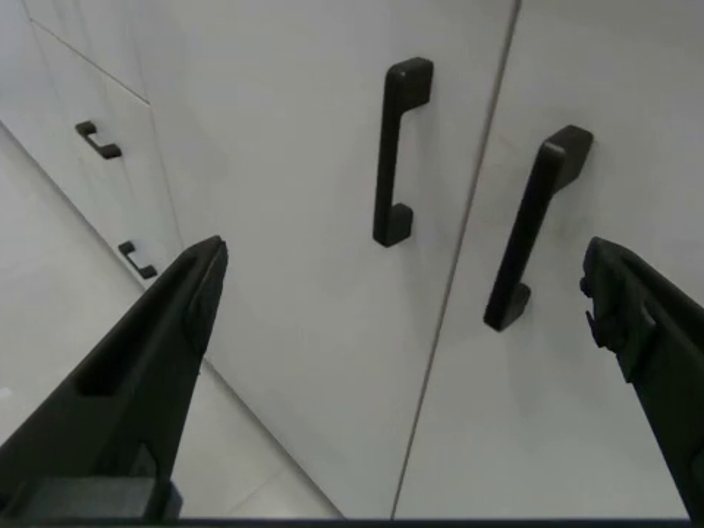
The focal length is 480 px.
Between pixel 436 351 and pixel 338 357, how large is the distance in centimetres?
13.8

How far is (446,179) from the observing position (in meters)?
0.231

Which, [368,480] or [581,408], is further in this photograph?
[368,480]

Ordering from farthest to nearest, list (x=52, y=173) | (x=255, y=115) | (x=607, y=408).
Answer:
(x=52, y=173), (x=255, y=115), (x=607, y=408)

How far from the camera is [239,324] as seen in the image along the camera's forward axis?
0.604 m

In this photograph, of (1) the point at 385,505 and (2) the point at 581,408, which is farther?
(1) the point at 385,505

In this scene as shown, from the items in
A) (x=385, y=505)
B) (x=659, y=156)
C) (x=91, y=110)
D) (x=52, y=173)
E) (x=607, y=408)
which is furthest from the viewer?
(x=52, y=173)

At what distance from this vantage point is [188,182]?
1.729 ft

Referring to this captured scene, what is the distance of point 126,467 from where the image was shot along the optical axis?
0.072 m

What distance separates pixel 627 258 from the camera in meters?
0.104

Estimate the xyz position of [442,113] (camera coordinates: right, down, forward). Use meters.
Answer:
(0.041, -0.069, 0.217)

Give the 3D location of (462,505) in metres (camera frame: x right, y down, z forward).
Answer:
(0.083, 0.182, 0.356)

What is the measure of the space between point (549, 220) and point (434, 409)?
181 mm

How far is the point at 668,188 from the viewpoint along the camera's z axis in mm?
153

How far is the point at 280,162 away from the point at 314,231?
56mm

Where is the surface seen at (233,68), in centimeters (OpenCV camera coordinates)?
(-8.5, -14.0, 34.6)

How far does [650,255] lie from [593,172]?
37mm

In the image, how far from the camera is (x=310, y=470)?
64.6cm

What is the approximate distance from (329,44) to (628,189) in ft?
0.559

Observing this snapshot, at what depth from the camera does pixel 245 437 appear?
2.585 feet

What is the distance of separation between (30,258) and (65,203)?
194 millimetres

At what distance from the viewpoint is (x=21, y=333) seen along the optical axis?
3.090 feet

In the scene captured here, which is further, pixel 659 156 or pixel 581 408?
pixel 581 408
